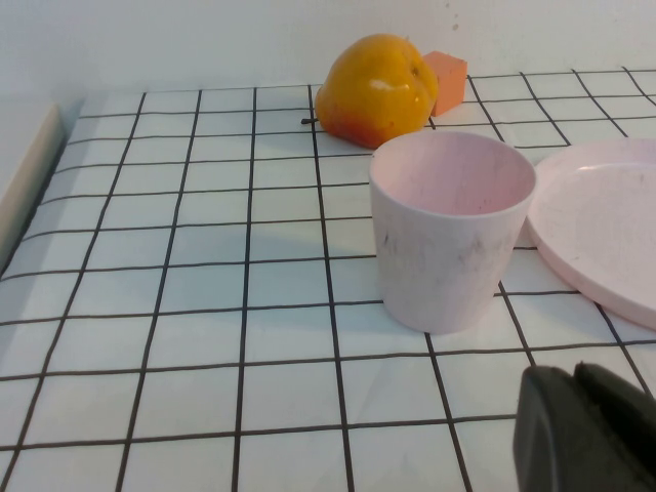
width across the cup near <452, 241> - 6.8 cm
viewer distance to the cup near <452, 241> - 27.3 cm
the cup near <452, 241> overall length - 10.3 cm
